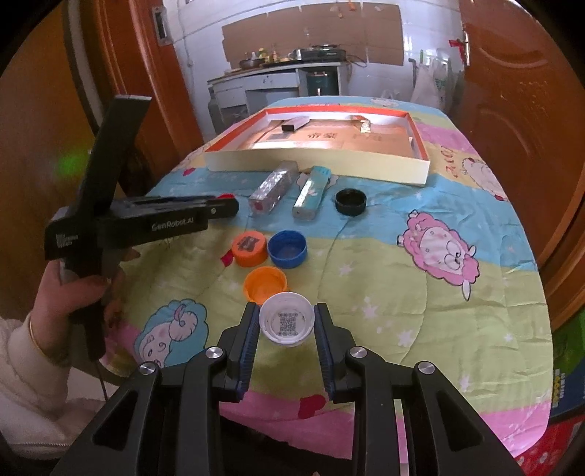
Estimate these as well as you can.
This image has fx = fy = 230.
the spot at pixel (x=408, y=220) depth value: 0.19 m
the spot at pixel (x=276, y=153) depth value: 0.26 m
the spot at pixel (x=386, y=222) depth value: 0.19 m
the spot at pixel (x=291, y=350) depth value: 0.13 m
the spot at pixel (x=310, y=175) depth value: 0.24 m
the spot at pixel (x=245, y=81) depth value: 1.51 m
